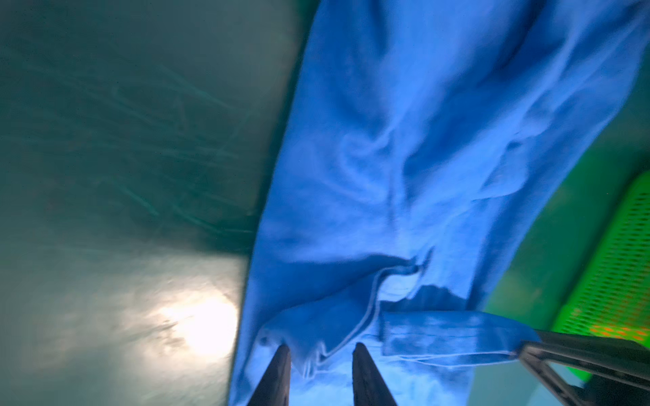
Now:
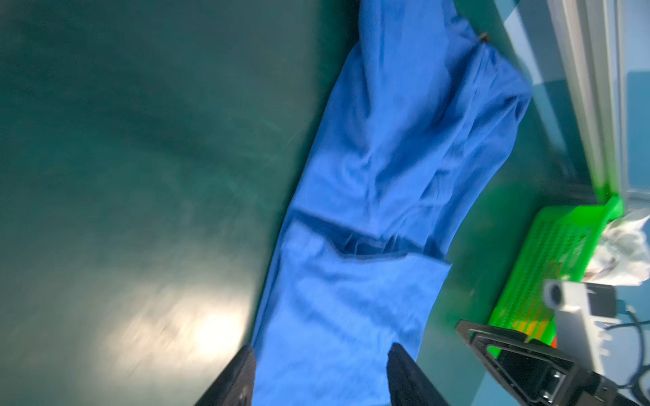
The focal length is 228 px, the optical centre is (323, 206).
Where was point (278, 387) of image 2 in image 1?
out of view
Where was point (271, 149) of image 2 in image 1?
[211, 138]
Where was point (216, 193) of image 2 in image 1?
[124, 224]
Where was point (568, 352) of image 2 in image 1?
out of view
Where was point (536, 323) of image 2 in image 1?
[629, 330]
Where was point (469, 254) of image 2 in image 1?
[536, 246]
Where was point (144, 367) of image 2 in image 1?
out of view
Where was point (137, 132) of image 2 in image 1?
out of view
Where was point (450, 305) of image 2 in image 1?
[507, 310]
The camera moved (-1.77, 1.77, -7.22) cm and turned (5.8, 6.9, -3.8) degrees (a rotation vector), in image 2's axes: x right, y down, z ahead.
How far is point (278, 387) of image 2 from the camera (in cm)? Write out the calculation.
In image 1: out of view, so can't triangulate
Depth ≈ 19.9 cm
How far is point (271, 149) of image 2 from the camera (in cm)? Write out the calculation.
In image 1: (211, 138)
Lens distortion: small
Corrected for the turn = (211, 138) rotated by (-5.8, -6.9, 3.8) degrees = (183, 150)
Shift in x = 183 - 271 = -88 px
Pixels from centre = 183 - 323 = -140 px
Depth = (focal length · move right - pixels from centre · move ahead) / shift = (228 · (-1.77) - (-140) · (-7.22)) / (-88) = (-403.56 - 1010.8) / (-88) = -1414.36 / (-88) = 16.1 cm
